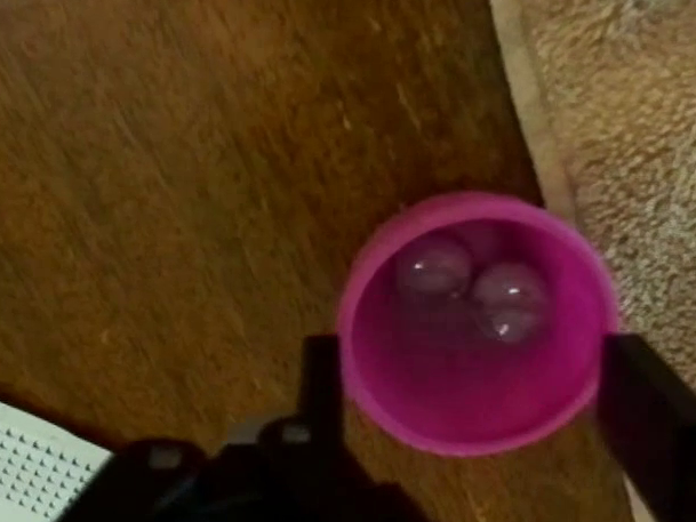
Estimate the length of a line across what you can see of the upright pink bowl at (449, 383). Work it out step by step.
Real size ≈ 6.2 cm
Edge pixels: (433, 453), (516, 199)
Size in the image = √((516 − 433)² + (453 − 199)²) = 267 px
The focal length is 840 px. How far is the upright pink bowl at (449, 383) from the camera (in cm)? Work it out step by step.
Depth = focal length × real size ÷ size in the image = 840 × 6.2 ÷ 267 = 19.5 cm
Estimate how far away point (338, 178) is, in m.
0.199
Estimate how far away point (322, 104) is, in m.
0.192
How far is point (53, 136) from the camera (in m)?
0.196
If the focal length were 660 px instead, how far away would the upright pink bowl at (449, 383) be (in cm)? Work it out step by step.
Depth = focal length × real size ÷ size in the image = 660 × 6.2 ÷ 267 = 15.3 cm
